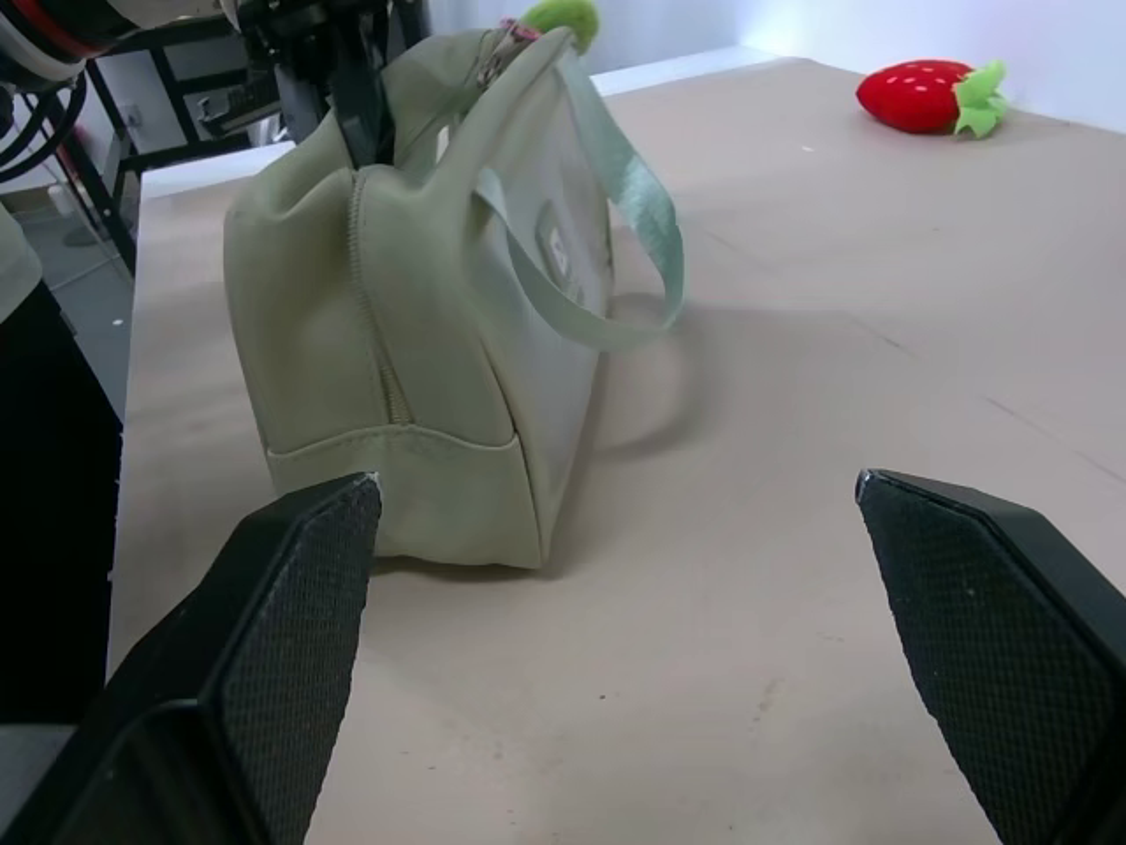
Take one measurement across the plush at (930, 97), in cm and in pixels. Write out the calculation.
Real span ≈ 5.9 cm
Endpoints: (930, 132), (932, 60)
Span in the image = √((932 − 930)² + (132 − 60)²) = 72 px
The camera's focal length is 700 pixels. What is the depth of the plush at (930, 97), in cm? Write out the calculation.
Depth = focal length × real span ÷ span in the image = 700 × 5.9 ÷ 72 = 57.4 cm
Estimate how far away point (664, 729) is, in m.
0.209
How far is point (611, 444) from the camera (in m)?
0.312
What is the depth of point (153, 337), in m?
0.442
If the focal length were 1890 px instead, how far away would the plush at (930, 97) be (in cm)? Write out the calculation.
Depth = focal length × real span ÷ span in the image = 1890 × 5.9 ÷ 72 = 154.9 cm
